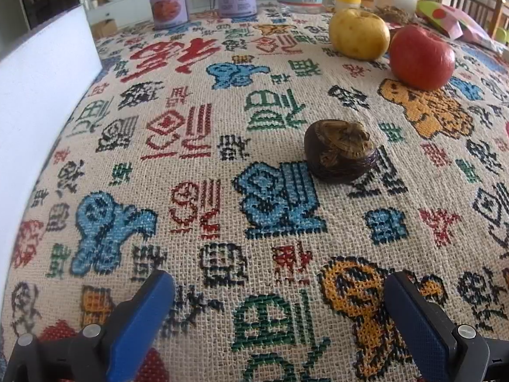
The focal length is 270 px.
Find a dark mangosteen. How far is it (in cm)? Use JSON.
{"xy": [340, 150], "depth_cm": 13.3}
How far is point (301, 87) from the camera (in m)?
0.211
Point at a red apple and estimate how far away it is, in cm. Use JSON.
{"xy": [422, 58], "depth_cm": 18.8}
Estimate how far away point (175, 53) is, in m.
0.269
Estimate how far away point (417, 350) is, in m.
0.073
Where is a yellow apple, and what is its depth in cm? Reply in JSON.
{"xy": [358, 34], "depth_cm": 22.3}
